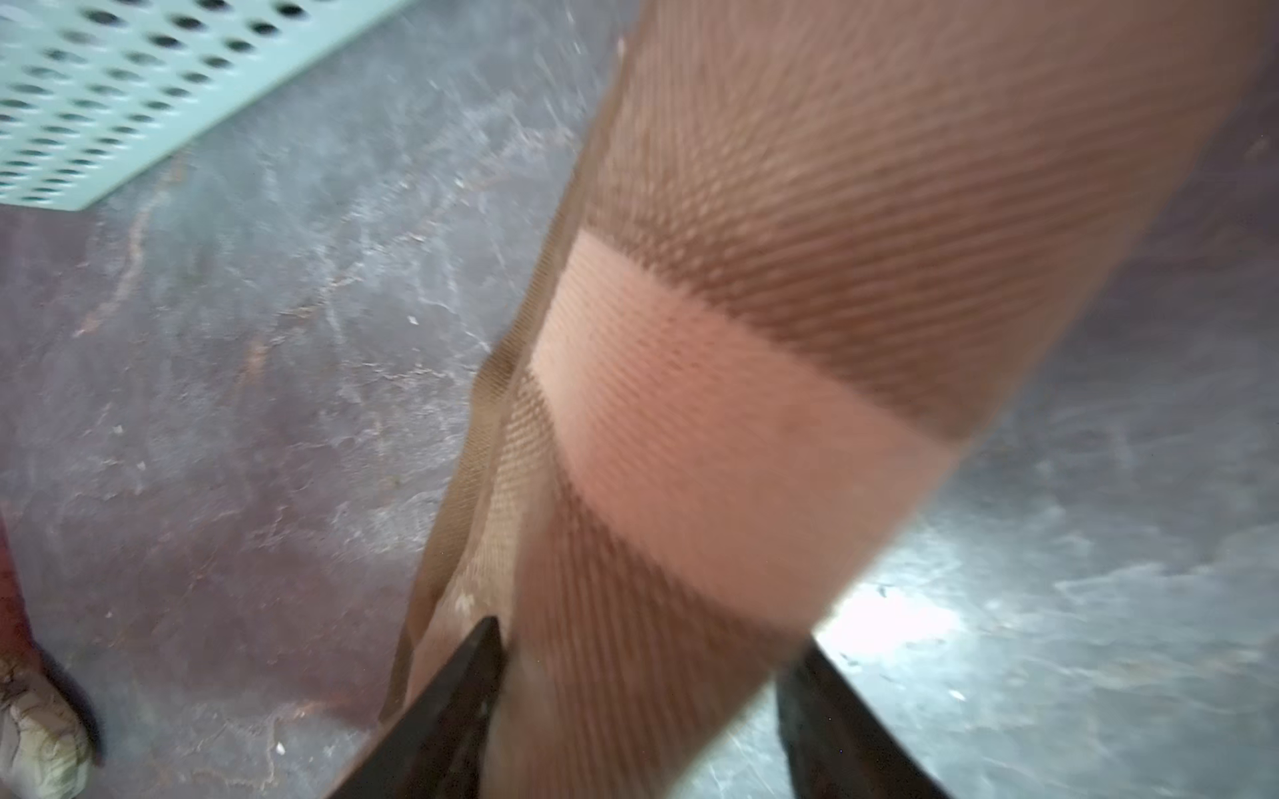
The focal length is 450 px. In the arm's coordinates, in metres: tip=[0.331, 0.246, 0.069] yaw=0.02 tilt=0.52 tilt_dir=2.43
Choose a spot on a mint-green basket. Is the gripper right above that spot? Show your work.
Mint-green basket: pixel (122, 76)
Going straight down, the gripper lands at: (706, 535)
Offset right in the image ≈ -0.213 m
Offset up in the image ≈ 0.151 m
Image right, in the arm's axes = (cos(yaw), sin(yaw)) = (cos(0.02), sin(0.02)) = (1.000, 0.020)
Image up, in the arm's axes = (-sin(yaw), cos(yaw)) = (-0.020, 1.000)
Move = offset right × image right + offset up × image up = -0.213 × (1.000, 0.020) + 0.151 × (-0.020, 1.000) = (-0.216, 0.147) m
New position = tip + move = (0.331, 0.246) + (-0.216, 0.147) = (0.115, 0.393) m
Length of the move = √((-0.216)² + 0.147²) = 0.261 m
Lined up (within 0.02 m)? 0.261 ≥ 0.02, so no
